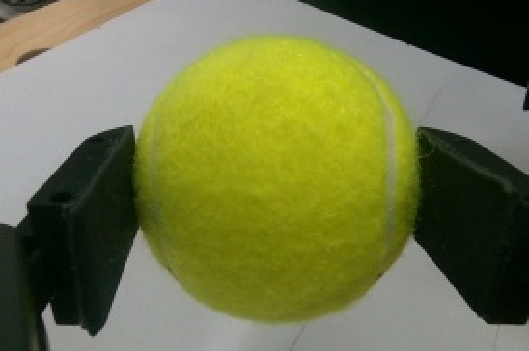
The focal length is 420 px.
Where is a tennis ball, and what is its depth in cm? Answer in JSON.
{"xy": [277, 170], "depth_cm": 7.9}
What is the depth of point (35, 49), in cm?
39.6
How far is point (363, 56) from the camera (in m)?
0.420
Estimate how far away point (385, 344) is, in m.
0.217
